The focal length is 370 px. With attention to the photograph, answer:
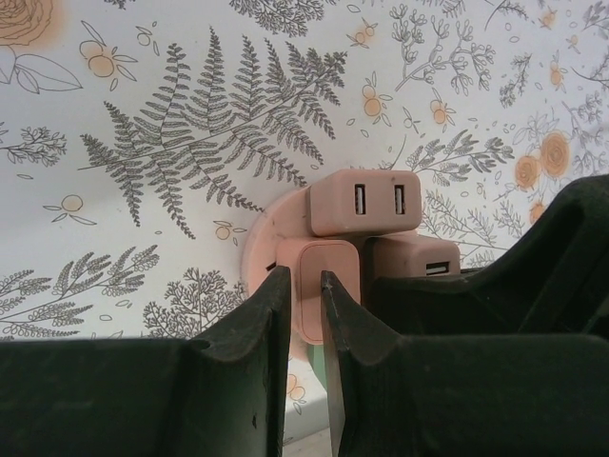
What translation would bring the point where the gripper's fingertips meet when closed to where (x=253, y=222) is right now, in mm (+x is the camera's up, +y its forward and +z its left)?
(23, 64, 28)

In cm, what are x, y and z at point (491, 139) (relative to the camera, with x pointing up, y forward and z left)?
(7.0, 29.0, -14.9)

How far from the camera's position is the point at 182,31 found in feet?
0.627

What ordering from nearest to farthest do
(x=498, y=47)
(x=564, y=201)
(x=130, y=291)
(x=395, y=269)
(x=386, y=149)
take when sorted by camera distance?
1. (x=564, y=201)
2. (x=395, y=269)
3. (x=130, y=291)
4. (x=386, y=149)
5. (x=498, y=47)

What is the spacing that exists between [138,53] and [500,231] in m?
0.285

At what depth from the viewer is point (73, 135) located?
0.174 metres

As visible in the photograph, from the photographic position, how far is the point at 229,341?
77 millimetres

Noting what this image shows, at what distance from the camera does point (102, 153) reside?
0.589ft

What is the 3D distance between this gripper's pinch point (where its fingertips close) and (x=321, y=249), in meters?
0.013

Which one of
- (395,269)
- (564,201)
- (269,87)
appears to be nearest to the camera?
(564,201)

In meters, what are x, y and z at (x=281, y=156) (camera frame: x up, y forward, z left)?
(0.042, 0.218, 0.012)

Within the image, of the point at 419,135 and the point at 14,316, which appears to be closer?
the point at 14,316

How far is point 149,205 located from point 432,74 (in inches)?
8.20

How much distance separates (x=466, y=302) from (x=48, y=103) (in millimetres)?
194

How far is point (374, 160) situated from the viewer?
24.5 centimetres

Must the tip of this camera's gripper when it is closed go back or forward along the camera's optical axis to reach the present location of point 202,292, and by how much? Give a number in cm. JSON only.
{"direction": "forward", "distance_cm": 5.5}

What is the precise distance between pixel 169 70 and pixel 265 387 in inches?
6.86

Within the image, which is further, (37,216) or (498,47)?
(498,47)

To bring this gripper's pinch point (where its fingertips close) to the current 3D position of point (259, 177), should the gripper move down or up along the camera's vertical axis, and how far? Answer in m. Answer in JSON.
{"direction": "up", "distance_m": 0.048}

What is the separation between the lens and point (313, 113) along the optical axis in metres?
0.225

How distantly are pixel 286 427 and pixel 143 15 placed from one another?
0.244 m

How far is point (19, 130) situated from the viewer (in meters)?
0.165

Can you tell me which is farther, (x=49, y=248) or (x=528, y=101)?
(x=528, y=101)

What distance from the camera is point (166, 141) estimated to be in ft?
0.629

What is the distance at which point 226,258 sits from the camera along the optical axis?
0.209 m

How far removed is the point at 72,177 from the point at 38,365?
0.169 m

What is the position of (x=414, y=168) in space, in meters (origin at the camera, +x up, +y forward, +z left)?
(0.042, 0.260, -0.079)
